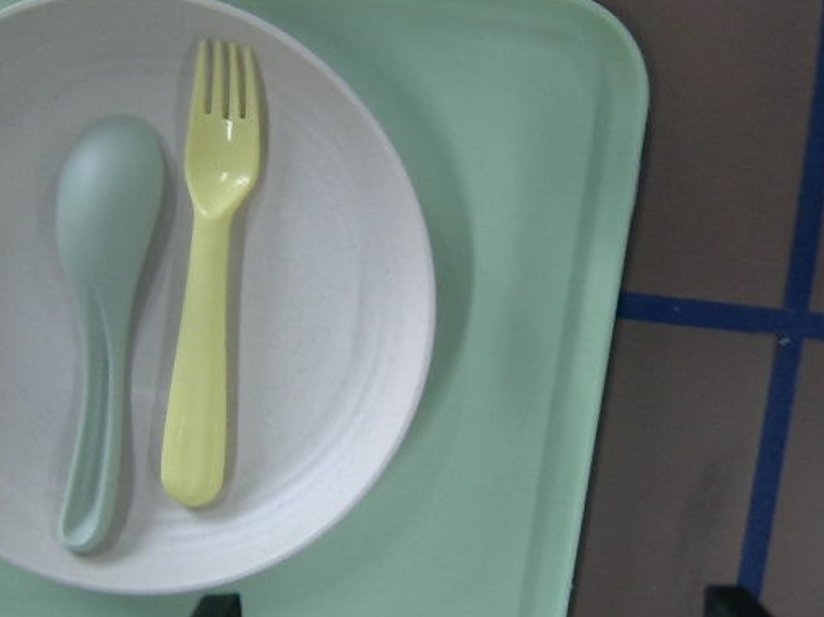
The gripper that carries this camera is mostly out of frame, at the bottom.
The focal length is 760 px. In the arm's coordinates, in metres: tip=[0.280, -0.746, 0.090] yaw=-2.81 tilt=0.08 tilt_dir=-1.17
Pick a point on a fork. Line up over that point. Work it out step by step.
Fork: at (222, 144)
Going straight down, the gripper lands at: (451, 495)
Offset right in the picture ≈ -0.072 m
Offset up in the picture ≈ 0.118 m
Picture right, in the arm's axes = (cos(yaw), sin(yaw)) = (cos(-2.81), sin(-2.81)) = (-0.946, -0.326)
Picture up, in the arm's axes = (-sin(yaw), cos(yaw)) = (0.326, -0.946)
Move = offset right × picture right + offset up × picture up = -0.072 × (-0.946, -0.326) + 0.118 × (0.326, -0.946) = (0.107, -0.088) m
New position = tip + move = (0.280, -0.746) + (0.107, -0.088) = (0.387, -0.834) m
Length of the move = √(0.107² + (-0.088)²) = 0.139 m
Lined up before the move (within 0.02 m)? 0.139 ≥ 0.02, so no
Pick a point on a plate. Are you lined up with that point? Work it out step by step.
Plate: at (331, 323)
Going straight down, the gripper lands at: (451, 495)
Offset right in the picture ≈ -0.040 m
Offset up in the picture ≈ 0.060 m
Picture right, in the arm's axes = (cos(yaw), sin(yaw)) = (cos(-2.81), sin(-2.81)) = (-0.946, -0.326)
Picture up, in the arm's axes = (-sin(yaw), cos(yaw)) = (0.326, -0.946)
Move = offset right × picture right + offset up × picture up = -0.040 × (-0.946, -0.326) + 0.060 × (0.326, -0.946) = (0.057, -0.044) m
New position = tip + move = (0.280, -0.746) + (0.057, -0.044) = (0.337, -0.790) m
Length of the move = √(0.057² + (-0.044)²) = 0.072 m
Lined up (within 0.02 m)? 0.072 ≥ 0.02, so no
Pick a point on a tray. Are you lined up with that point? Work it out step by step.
Tray: at (425, 609)
Going straight down, the gripper lands at: (451, 495)
Offset right in the picture ≈ -0.010 m
Offset up in the picture ≈ -0.041 m
Picture right, in the arm's axes = (cos(yaw), sin(yaw)) = (cos(-2.81), sin(-2.81)) = (-0.946, -0.326)
Picture up, in the arm's axes = (-sin(yaw), cos(yaw)) = (0.326, -0.946)
Move = offset right × picture right + offset up × picture up = -0.010 × (-0.946, -0.326) + (-0.041) × (0.326, -0.946) = (-0.004, 0.042) m
New position = tip + move = (0.280, -0.746) + (-0.004, 0.042) = (0.276, -0.704) m
Length of the move = √((-0.004)² + 0.042²) = 0.042 m
Lined up (within 0.02 m)? 0.042 ≥ 0.02, so no
